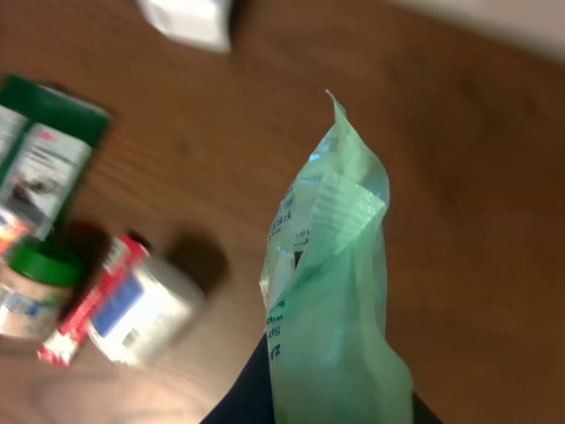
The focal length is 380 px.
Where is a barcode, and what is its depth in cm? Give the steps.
Pixel: (114, 258)
Edge pixels: (108, 271), (122, 242)
Span in pixels = sqrt((122 - 108)^2 + (271 - 242)^2) = 32 px
Actual span: about 3.5 cm
Distance from the camera = focal length * actual span / span in pixels = 380 * 3.5 / 32 = 41.6 cm
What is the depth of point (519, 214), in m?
0.442
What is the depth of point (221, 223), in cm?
43.5
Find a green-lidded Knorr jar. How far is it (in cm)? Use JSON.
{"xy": [33, 283], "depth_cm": 36.3}
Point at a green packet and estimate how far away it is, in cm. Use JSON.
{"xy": [31, 139], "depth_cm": 43.0}
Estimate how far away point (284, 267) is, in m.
0.081
